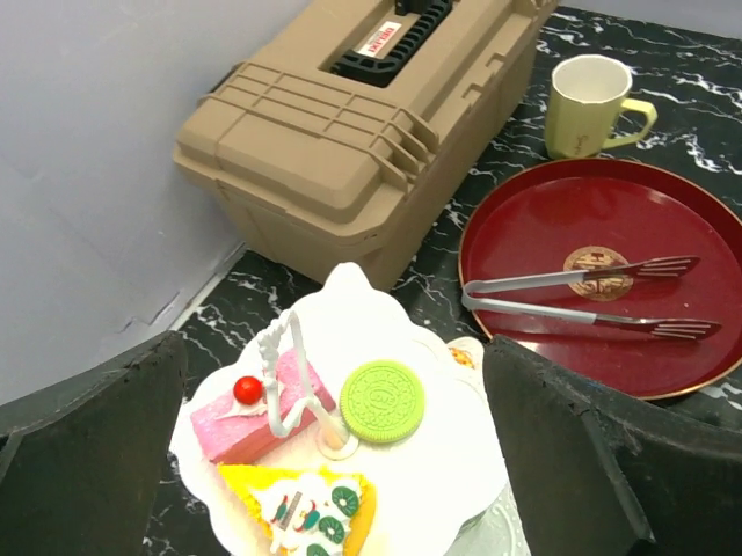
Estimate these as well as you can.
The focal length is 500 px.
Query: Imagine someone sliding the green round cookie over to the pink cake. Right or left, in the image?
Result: left
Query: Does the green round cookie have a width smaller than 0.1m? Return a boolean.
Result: true
